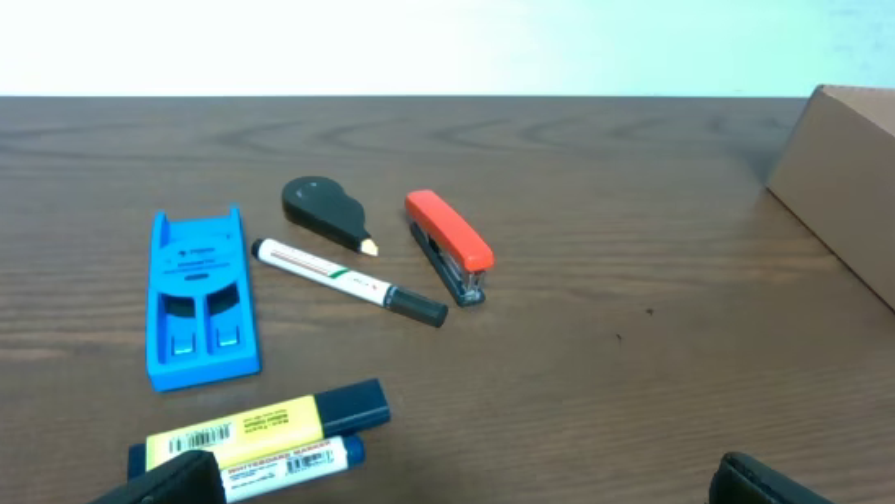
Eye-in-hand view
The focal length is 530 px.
Toward the blue case at (x=202, y=343), the yellow highlighter at (x=256, y=433) must move in the image in this vertical direction: up.
In the image, the sideways direction away from the blue case at (x=202, y=343) for the gripper is right.
Keeping the gripper fixed, to line up with it the yellow highlighter at (x=256, y=433) would have to be pushed in this view to the right.
